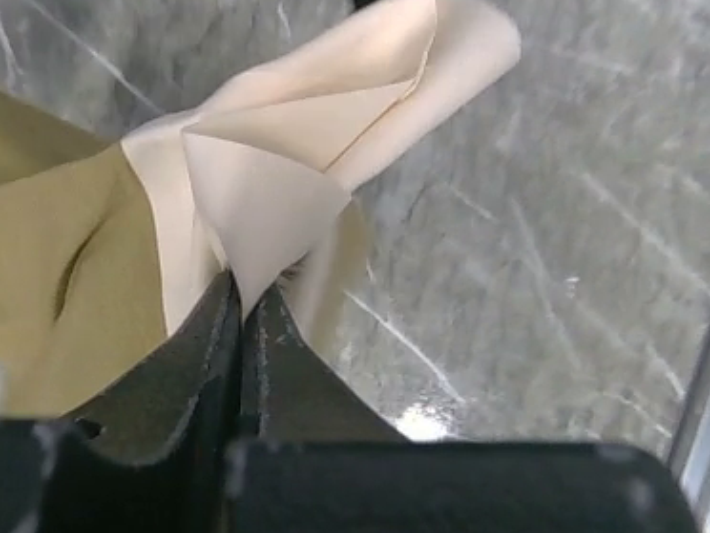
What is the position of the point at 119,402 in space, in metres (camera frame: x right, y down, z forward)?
(-0.027, 0.015, 0.084)

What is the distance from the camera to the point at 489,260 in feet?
1.287

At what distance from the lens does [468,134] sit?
0.391 m

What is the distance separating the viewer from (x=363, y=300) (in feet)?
1.267

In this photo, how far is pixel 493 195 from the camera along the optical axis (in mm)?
392

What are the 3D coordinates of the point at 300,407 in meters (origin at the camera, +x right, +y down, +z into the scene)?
(-0.006, 0.015, 0.084)

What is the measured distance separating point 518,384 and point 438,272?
0.229 ft

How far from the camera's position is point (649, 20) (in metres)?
0.400

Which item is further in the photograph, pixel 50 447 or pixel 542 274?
pixel 542 274

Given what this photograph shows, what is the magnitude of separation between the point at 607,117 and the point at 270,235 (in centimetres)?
30.2

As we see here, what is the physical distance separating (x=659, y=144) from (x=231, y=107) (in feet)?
1.029

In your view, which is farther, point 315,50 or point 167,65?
point 167,65

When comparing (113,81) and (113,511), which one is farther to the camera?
(113,81)

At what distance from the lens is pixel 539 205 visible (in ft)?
1.295

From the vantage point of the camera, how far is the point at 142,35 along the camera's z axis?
0.372 meters

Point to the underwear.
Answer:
(35, 256)

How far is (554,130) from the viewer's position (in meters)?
0.395

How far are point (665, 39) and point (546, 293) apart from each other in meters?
0.149
